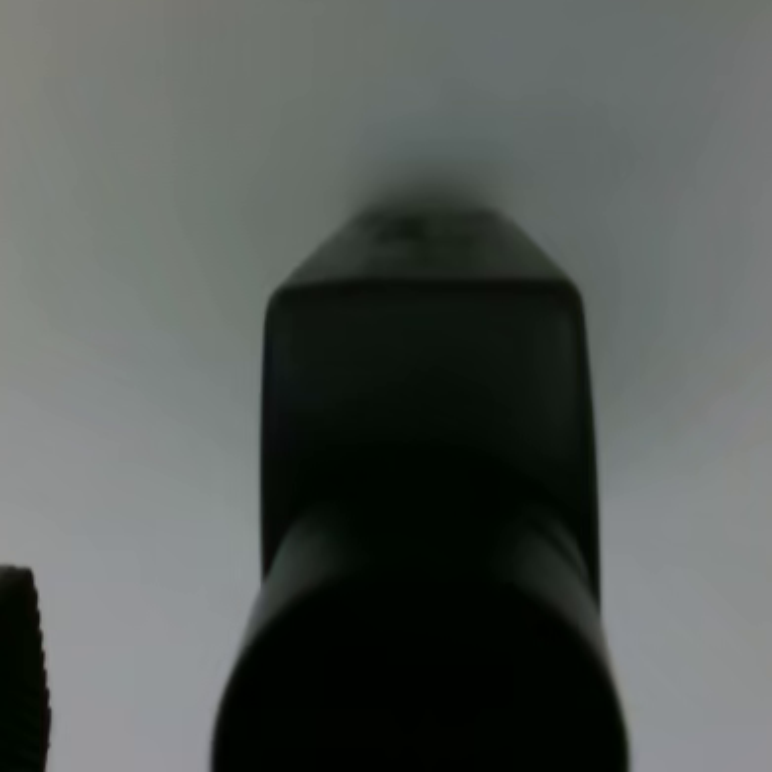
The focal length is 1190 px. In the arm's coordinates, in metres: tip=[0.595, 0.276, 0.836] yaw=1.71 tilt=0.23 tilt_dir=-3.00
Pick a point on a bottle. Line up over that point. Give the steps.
Bottle: pixel (429, 417)
Where the gripper would land: (431, 597)
Error right in the image ≈ 0.000 m
Error up in the image ≈ 0.016 m
Image right, in the arm's axes = (cos(yaw), sin(yaw)) = (cos(1.71), sin(1.71)) = (-0.139, 0.990)
Image up, in the arm's axes = (-sin(yaw), cos(yaw)) = (-0.990, -0.139)
Move = error right × image right + error up × image up = 0.000 × (-0.139, 0.990) + 0.016 × (-0.990, -0.139) = (-0.016, -0.002) m
New position = tip + move = (0.595, 0.276) + (-0.016, -0.002) = (0.579, 0.274) m
Distance to move = √((-0.016)² + (-0.002)²) = 0.016 m
Lined up before moving (within 0.02 m)? 0.016 < 0.02, so yes
